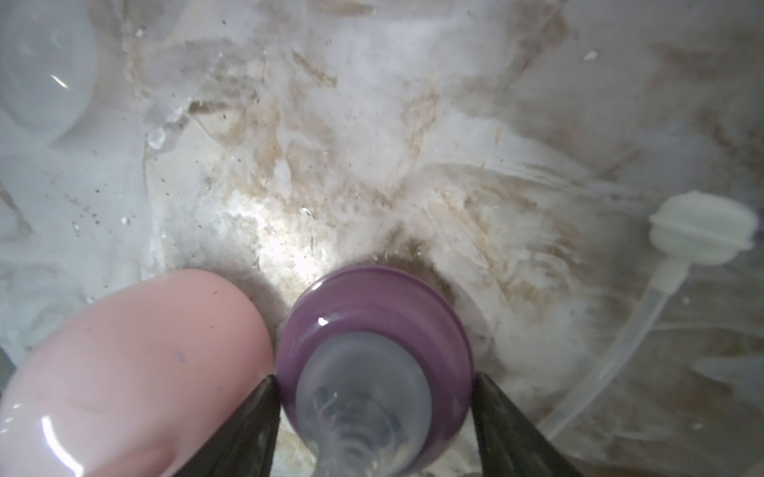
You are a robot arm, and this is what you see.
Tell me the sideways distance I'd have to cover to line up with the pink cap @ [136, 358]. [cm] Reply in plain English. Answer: The left/right gap between the gripper fingers and the pink cap @ [136, 358] measures 6.7 centimeters left.
